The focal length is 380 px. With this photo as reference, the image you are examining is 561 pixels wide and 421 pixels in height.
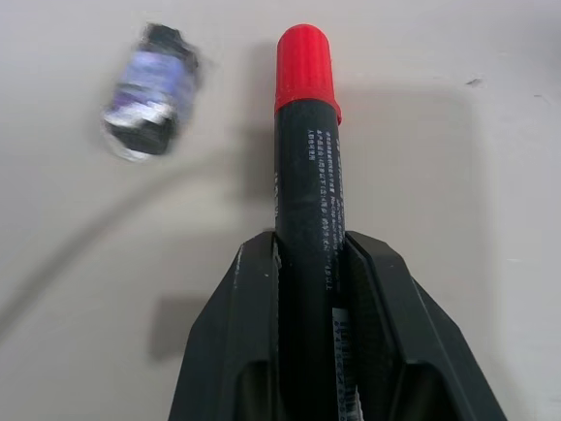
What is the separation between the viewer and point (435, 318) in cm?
6.6

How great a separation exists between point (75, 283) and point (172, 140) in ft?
0.161

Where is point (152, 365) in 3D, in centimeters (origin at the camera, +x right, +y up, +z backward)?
(-3.2, -3.9, -9.5)

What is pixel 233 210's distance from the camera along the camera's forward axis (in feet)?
0.360

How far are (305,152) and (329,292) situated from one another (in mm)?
36

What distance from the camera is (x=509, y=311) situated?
0.098 meters

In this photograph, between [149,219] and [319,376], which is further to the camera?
[149,219]

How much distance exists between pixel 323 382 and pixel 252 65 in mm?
99

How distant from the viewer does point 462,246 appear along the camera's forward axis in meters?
0.105

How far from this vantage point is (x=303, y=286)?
85 millimetres

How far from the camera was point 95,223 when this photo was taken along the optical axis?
10.7 cm

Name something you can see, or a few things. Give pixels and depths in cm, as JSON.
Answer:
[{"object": "red marker", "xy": [305, 174], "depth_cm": 9.5}, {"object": "small dark plug", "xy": [151, 90], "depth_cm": 10.7}]

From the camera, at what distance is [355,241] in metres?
0.087

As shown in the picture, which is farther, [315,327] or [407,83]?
[407,83]

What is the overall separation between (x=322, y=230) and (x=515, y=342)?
58mm

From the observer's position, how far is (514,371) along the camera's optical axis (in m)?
0.092

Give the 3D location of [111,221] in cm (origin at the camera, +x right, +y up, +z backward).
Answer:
(-4.8, -0.3, -10.8)
